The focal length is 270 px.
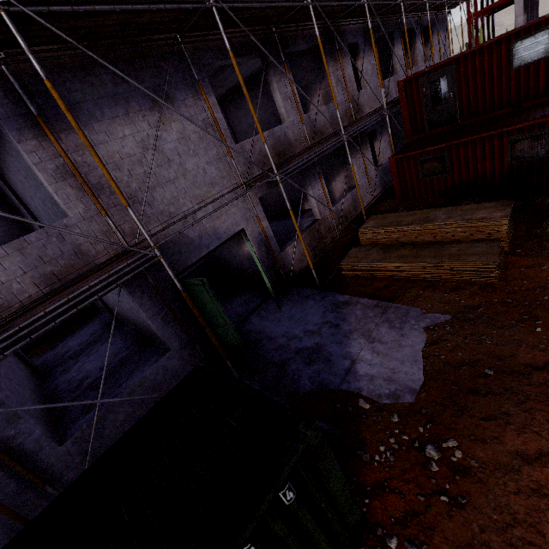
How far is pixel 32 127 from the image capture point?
535 centimetres

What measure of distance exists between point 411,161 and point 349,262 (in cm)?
575

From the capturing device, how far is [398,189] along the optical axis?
12.5m

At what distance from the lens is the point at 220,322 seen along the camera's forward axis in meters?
7.54

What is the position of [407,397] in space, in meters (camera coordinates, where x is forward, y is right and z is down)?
(5.47, 2.64, 2.45)

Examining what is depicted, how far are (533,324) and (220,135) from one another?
8987 mm

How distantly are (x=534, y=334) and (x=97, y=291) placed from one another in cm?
937

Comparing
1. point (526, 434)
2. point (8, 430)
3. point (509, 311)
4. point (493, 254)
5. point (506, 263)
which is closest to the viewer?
point (526, 434)

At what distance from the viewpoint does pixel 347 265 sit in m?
9.37

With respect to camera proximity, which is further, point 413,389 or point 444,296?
point 444,296

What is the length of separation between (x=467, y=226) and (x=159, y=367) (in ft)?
31.2

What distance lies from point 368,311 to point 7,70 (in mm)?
9269

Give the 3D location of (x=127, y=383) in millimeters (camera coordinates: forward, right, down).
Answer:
(6938, -3718, 2764)

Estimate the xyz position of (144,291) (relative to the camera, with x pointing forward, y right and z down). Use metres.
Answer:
(6.96, -3.30, 0.42)

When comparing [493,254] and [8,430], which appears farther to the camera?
[493,254]

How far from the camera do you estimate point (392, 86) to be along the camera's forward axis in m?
16.4

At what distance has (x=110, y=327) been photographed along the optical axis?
13.5m

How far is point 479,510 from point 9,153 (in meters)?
13.0

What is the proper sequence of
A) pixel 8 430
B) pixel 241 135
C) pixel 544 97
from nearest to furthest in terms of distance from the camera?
1. pixel 8 430
2. pixel 544 97
3. pixel 241 135

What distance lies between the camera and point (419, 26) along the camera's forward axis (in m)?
19.0

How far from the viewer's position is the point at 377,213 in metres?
13.2

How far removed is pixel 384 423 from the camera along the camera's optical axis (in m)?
5.17

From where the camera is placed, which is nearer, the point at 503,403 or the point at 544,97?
the point at 503,403
